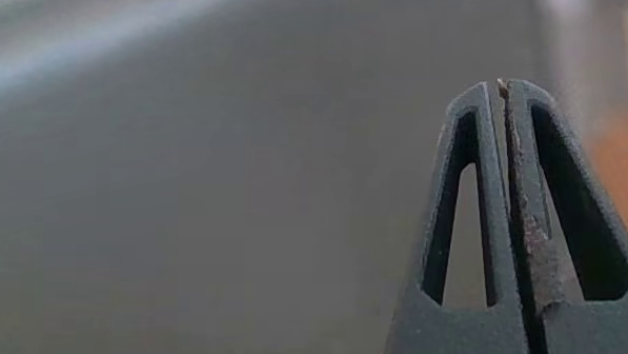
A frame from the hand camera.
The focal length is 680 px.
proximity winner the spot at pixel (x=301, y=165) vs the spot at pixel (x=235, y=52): the spot at pixel (x=235, y=52)
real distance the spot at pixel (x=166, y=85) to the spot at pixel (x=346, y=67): 5.6 cm
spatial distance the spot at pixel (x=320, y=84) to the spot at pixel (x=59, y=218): 9.5 cm
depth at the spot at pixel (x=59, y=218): 24.1 cm
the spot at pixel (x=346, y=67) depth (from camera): 22.4 cm
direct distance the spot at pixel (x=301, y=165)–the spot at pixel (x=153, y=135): 5.2 cm
